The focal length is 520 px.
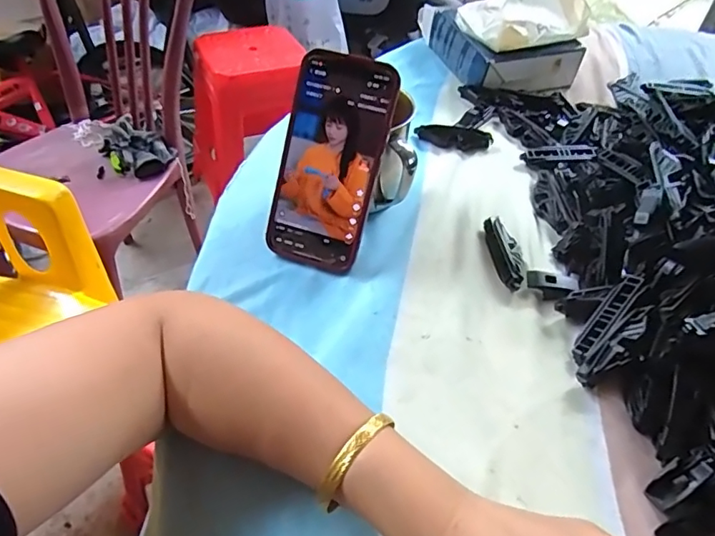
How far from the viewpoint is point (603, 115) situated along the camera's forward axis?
582 millimetres

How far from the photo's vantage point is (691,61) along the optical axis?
2.536 ft

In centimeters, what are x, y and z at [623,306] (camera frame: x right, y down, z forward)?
(19.1, 2.8, 38.2)

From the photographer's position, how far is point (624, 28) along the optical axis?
83.5cm

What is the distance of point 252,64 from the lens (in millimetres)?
1513

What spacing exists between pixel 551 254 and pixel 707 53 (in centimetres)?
58.0

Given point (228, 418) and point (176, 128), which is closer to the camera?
point (228, 418)

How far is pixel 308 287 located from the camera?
41.4cm

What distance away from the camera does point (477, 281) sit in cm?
43.1

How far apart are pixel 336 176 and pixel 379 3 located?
2.183m

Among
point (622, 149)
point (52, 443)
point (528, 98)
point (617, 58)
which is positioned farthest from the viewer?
point (617, 58)

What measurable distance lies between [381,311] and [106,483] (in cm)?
99.8

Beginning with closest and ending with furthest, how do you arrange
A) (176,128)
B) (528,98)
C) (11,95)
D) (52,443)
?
(52,443)
(528,98)
(176,128)
(11,95)

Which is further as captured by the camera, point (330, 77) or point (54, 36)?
point (54, 36)

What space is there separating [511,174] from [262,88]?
1.099 m

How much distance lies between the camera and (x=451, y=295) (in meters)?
0.415

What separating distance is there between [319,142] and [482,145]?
0.228m

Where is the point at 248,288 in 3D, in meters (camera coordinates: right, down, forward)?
(-0.086, 0.016, 0.410)

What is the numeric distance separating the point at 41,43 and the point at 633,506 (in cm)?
208.3

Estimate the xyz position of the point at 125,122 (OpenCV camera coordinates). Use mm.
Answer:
(-537, -337, 1201)

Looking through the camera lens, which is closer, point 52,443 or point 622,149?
point 52,443

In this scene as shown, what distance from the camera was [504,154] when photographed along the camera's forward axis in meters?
0.559

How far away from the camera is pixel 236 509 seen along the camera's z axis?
0.286 metres
